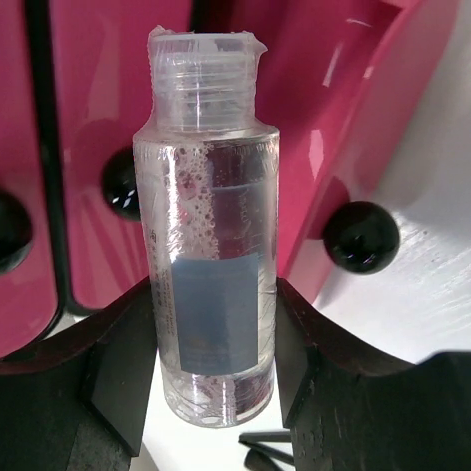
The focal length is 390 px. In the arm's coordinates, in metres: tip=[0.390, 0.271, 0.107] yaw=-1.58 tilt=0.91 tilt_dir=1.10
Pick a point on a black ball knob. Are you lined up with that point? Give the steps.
Black ball knob: at (361, 239)
Going straight down, the gripper lands at: (294, 248)
Error right in the picture ~ 0.025 m
Error up in the picture ~ 0.011 m
Picture right, in the arm's axes = (cos(yaw), sin(yaw)) = (cos(-1.58), sin(-1.58)) = (-0.009, -1.000)
Picture up, in the arm's axes = (-sin(yaw), cos(yaw)) = (1.000, -0.009)
Move = error right * picture right + error up * picture up = 0.025 * (-0.009, -1.000) + 0.011 * (1.000, -0.009) = (0.011, -0.025) m
New position = tip + move = (0.390, 0.271) + (0.011, -0.025) = (0.401, 0.246) m
Length of the move = sqrt(0.011**2 + (-0.025)**2) = 0.027 m
Lined up (within 0.02 m)? 0.027 >= 0.02, so no
